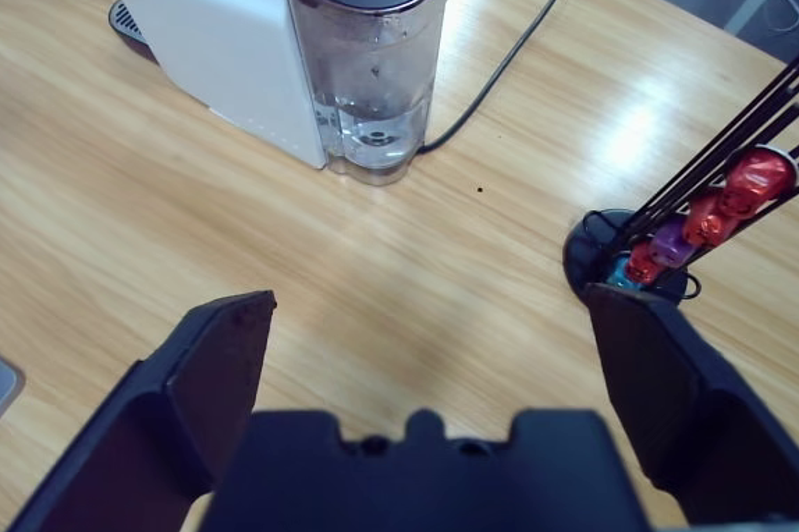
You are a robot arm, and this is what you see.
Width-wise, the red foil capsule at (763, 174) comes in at 2.7 cm.
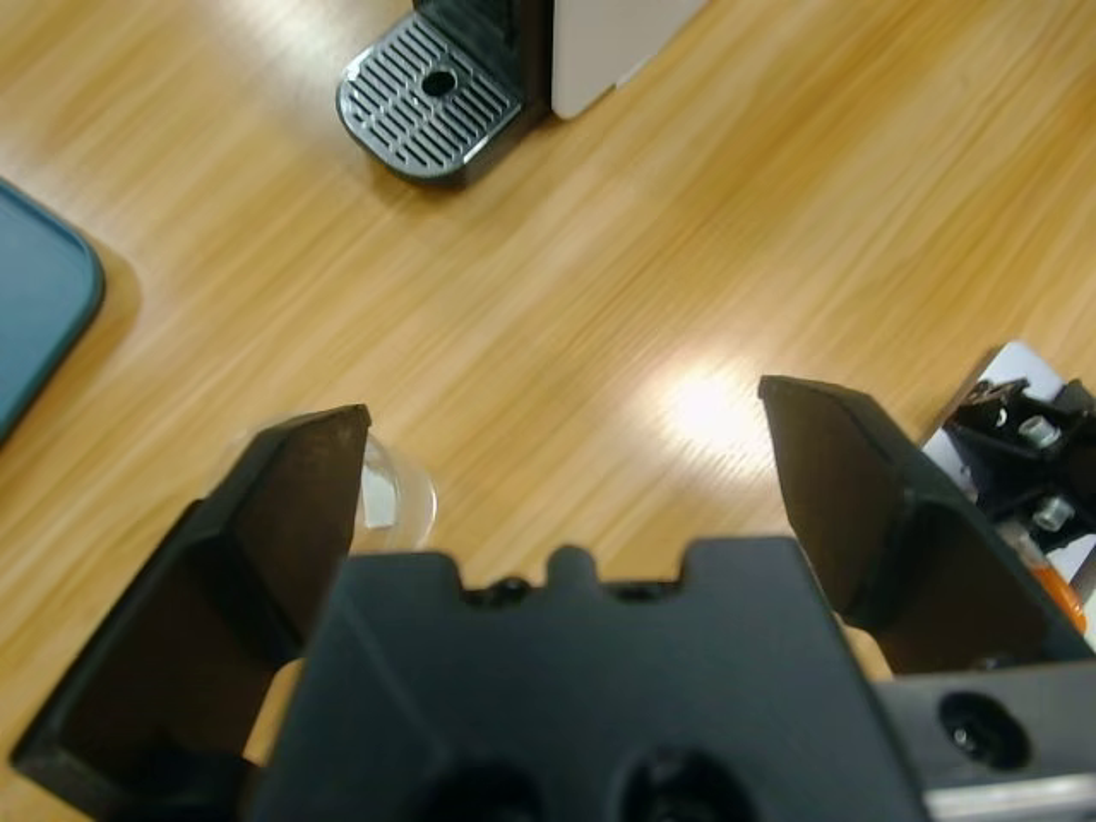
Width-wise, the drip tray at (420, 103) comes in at 8.5 cm.
